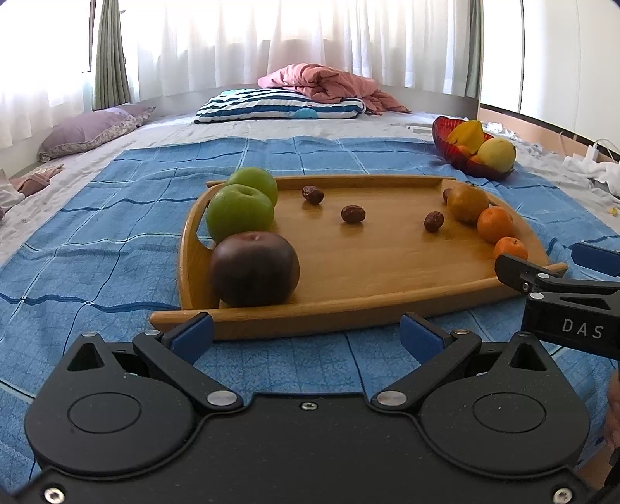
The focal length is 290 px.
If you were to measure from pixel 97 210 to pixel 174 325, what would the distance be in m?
0.316

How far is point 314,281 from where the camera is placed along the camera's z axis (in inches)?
9.20

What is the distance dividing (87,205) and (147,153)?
0.236m

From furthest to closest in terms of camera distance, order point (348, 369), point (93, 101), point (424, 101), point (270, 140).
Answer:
point (424, 101) → point (93, 101) → point (270, 140) → point (348, 369)

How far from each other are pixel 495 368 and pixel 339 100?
3.961ft

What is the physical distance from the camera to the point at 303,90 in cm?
109.5

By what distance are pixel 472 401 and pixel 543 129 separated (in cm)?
157.4

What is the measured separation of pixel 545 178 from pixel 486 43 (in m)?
1.351

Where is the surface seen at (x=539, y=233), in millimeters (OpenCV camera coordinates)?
(311, -15, 299)

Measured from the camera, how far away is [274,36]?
1335 millimetres

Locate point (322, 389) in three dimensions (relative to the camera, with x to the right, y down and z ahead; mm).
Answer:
(8, 85, 153)

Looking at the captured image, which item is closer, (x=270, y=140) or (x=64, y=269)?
(x=64, y=269)

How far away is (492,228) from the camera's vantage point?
0.270 metres

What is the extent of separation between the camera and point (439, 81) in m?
1.552

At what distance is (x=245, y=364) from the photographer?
167mm

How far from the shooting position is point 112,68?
1105 millimetres

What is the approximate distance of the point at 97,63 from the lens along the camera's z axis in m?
1.009

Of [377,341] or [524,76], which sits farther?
[524,76]

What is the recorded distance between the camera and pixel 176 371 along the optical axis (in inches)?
2.67

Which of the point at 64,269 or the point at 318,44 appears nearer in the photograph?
the point at 64,269

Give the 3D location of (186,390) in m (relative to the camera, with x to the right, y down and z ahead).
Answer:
(-0.031, 0.036, 0.060)

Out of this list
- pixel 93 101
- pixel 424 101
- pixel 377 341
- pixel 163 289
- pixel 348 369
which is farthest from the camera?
pixel 424 101
